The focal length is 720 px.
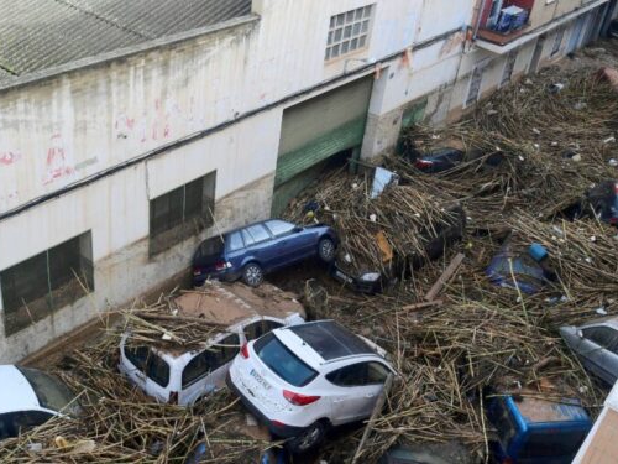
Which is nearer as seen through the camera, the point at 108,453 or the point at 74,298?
the point at 108,453

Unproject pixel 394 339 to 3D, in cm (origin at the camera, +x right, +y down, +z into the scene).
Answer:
(153, 192, 1287)

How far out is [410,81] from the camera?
801 inches

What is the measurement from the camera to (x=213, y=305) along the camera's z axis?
40.5 ft

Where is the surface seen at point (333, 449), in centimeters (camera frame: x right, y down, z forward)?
(37, 339, 1124)

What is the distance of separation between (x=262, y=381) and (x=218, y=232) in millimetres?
5776

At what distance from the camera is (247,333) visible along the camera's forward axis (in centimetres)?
1194

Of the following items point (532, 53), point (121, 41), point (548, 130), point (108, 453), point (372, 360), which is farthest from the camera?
point (532, 53)

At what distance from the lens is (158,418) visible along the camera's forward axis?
10282 mm

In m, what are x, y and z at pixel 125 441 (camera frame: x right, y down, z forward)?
(-2.60, 2.96, 10.12)

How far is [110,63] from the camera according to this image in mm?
11323

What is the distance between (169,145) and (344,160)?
7.76 m

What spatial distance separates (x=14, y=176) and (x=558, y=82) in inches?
862

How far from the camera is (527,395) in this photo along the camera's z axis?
11.3 metres

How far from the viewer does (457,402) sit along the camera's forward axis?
11.3 metres

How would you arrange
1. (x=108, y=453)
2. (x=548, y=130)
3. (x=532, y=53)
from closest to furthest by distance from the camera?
1. (x=108, y=453)
2. (x=548, y=130)
3. (x=532, y=53)

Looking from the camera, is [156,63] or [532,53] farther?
[532,53]

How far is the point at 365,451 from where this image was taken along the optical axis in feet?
33.4

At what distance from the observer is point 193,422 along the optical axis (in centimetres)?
1025

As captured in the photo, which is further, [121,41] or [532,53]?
[532,53]

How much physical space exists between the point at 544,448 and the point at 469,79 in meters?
15.6

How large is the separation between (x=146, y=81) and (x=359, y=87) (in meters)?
7.78

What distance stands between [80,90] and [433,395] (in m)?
7.24
